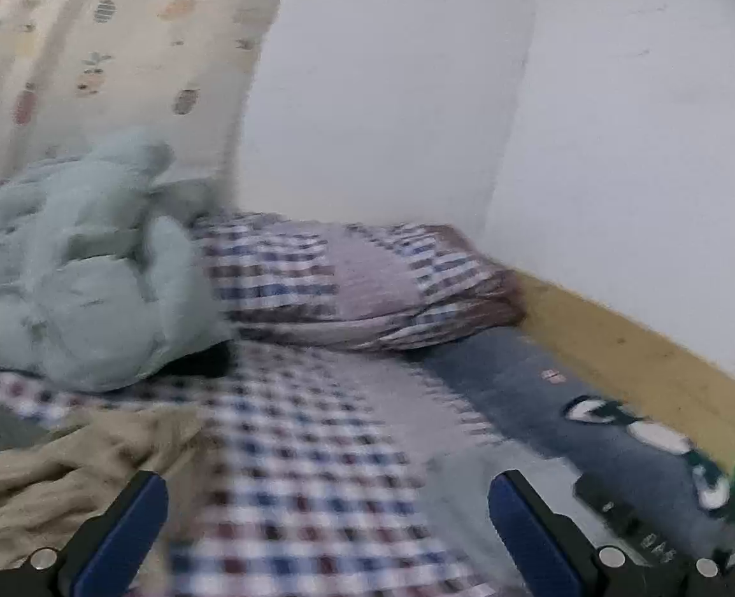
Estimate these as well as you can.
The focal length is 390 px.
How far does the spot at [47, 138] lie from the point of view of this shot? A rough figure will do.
Around 872mm.
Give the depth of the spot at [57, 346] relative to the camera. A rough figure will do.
Around 388mm.
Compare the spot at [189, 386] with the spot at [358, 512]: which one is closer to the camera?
The spot at [358, 512].
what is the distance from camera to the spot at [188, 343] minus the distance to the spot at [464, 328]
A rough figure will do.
Around -591mm.
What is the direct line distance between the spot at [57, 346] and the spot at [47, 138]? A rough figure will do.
Around 991mm.
